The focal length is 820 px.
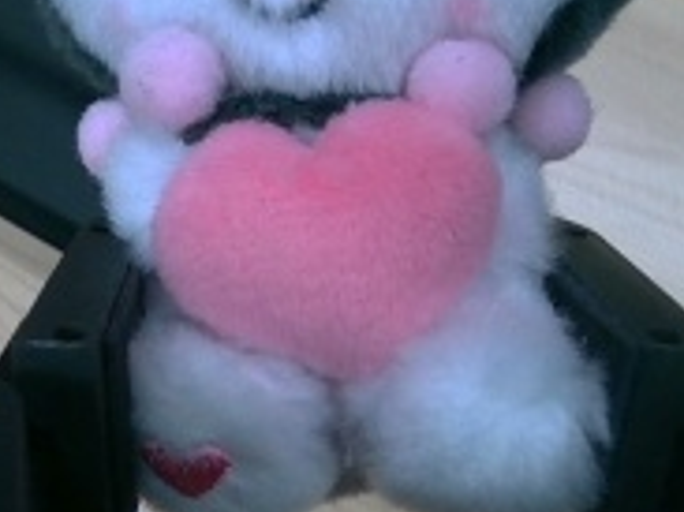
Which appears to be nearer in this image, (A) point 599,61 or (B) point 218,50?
(B) point 218,50

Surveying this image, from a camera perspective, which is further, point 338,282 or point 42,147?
point 42,147

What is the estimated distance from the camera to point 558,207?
11.39 inches

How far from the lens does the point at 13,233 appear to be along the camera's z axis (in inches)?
11.58

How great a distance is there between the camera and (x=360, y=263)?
0.074 meters

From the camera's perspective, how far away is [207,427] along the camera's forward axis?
8.0 centimetres

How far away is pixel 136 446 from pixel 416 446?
0.029 meters

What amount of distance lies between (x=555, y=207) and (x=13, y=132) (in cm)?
20.1

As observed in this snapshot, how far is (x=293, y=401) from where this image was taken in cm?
7.9

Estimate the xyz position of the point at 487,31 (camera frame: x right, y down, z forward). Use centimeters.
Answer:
(1.4, -2.2, 8.1)

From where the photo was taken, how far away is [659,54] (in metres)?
0.297

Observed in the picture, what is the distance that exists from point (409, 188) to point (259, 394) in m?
0.024

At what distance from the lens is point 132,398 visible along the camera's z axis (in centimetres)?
8.2

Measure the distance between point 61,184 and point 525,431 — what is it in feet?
0.828

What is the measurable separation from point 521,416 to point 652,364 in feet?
0.041

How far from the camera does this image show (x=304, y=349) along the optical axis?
7.8 cm

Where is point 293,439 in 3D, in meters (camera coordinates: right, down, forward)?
(-0.005, 0.018, 0.080)

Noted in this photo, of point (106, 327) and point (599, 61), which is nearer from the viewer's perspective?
point (106, 327)

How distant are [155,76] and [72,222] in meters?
0.230

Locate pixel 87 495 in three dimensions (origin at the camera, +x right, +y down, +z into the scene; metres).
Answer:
(-0.024, 0.023, 0.075)

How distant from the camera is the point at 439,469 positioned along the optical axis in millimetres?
78
